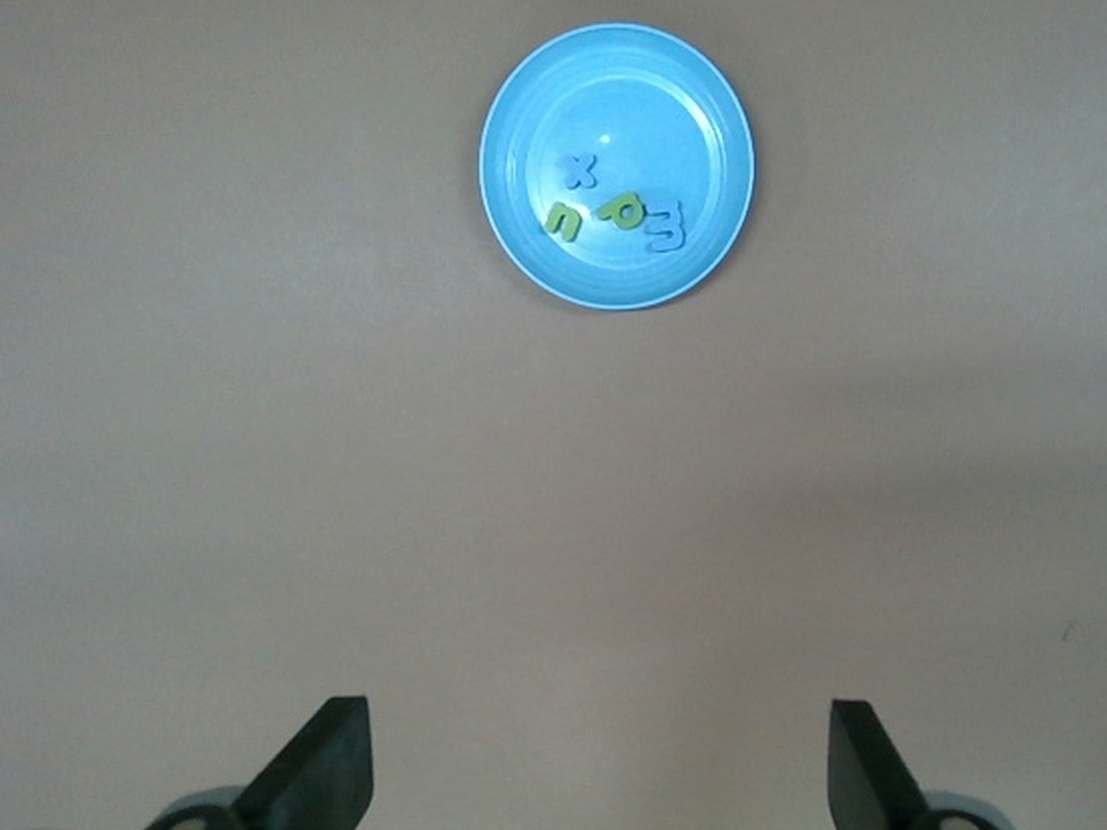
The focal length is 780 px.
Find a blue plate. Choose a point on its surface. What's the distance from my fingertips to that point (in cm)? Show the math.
Where the fingertips would meet: pixel (599, 743), depth ≈ 16.4 cm
Blue plate: pixel (616, 145), depth ≈ 57.6 cm
Forward = object depth − fingertip depth = 57.6 − 16.4 = 41.2 cm
Right of the fingertips ≈ -1.3 cm
Down from the fingertips ≈ -28.9 cm
Total distance = √(forward² + right² + down²) = √(41.2² + (-1.3)² + (-28.9)²) = 50.3 cm
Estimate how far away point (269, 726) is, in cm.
66.9
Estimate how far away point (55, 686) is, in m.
0.664
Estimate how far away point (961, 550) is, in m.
0.635
